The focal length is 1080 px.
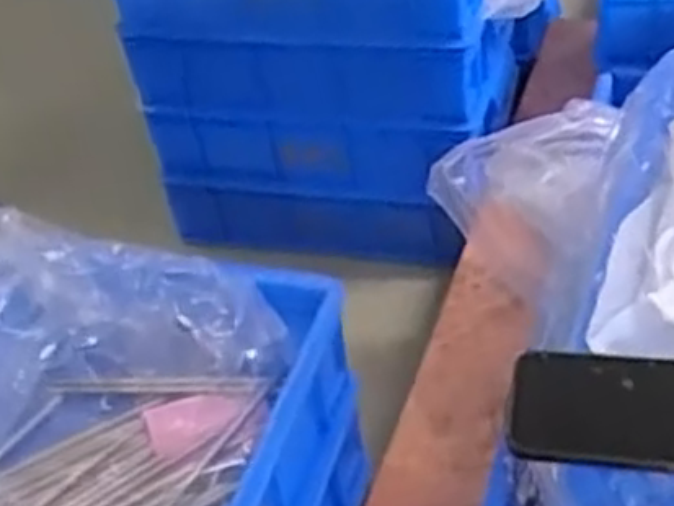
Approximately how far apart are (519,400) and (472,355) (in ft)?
1.207

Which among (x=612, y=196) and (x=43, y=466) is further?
(x=43, y=466)

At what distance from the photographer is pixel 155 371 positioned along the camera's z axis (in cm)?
86.2

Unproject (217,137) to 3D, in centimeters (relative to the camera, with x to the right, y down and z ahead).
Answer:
(-13.9, -13.5, 125.6)

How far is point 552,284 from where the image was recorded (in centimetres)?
80.3

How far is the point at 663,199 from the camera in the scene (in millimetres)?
704

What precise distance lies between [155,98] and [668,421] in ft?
2.484

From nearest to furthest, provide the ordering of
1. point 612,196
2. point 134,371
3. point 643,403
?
point 643,403 < point 612,196 < point 134,371

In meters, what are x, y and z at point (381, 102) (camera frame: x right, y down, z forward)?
(0.048, -0.164, 1.160)

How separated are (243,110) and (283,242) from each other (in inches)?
7.07

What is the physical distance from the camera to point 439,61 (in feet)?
3.571

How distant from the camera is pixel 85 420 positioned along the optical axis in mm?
858

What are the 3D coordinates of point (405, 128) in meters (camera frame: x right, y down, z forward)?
(0.075, -0.137, 1.174)

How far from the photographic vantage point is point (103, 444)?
840mm

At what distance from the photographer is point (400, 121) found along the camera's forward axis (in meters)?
1.170

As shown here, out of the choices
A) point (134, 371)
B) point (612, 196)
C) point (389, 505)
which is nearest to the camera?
point (612, 196)

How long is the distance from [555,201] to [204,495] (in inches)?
14.08

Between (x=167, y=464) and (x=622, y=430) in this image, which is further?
(x=167, y=464)

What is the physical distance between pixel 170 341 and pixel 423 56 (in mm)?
414

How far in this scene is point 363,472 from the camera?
99.3cm

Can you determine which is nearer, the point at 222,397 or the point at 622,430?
the point at 622,430

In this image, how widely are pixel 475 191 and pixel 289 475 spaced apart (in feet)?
1.298

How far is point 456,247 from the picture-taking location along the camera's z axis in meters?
1.222
